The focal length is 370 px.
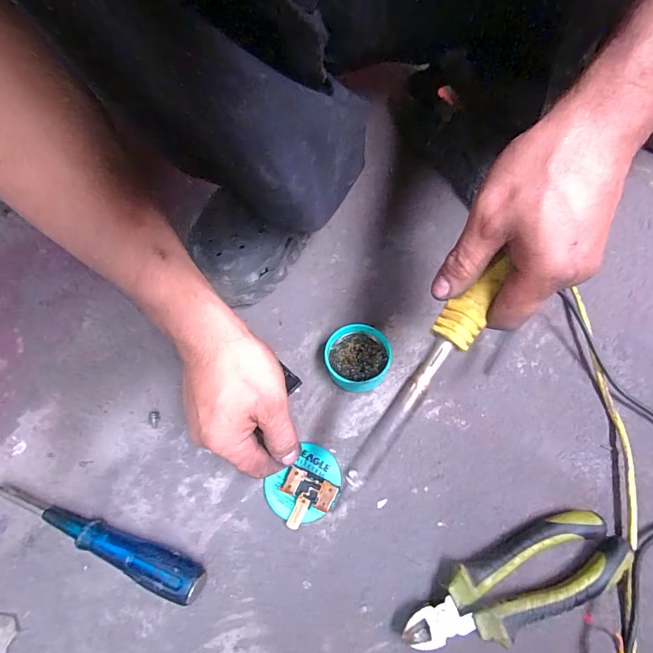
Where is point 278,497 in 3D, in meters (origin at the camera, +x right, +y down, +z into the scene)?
(-0.038, 0.143, 0.308)

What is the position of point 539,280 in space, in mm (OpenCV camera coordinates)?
(116, -24, 193)

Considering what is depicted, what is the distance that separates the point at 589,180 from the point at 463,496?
0.25 meters

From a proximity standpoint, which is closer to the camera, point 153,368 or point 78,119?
point 78,119

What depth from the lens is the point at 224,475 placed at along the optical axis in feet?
1.08

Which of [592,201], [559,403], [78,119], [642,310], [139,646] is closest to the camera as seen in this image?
[592,201]

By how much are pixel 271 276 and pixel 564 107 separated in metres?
0.28

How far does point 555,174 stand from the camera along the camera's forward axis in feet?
0.59

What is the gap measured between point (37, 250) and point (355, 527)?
0.47m

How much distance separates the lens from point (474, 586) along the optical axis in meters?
0.25

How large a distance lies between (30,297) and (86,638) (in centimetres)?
33.6

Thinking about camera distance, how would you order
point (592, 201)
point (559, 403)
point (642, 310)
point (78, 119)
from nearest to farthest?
1. point (592, 201)
2. point (78, 119)
3. point (559, 403)
4. point (642, 310)

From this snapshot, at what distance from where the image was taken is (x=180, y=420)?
1.169 ft

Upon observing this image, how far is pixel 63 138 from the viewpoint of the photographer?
0.24 meters

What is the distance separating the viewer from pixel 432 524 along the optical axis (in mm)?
294

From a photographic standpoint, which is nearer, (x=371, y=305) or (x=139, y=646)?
(x=139, y=646)

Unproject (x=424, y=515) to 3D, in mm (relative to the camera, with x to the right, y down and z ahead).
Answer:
(84, 160, 298)

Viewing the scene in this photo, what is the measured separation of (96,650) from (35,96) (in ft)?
1.20

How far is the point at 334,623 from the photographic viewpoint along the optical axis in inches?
10.61

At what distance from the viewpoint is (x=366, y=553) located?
0.29 m

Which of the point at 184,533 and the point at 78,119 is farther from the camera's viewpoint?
the point at 184,533

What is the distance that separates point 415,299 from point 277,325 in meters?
0.15

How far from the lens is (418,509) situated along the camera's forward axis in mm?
301
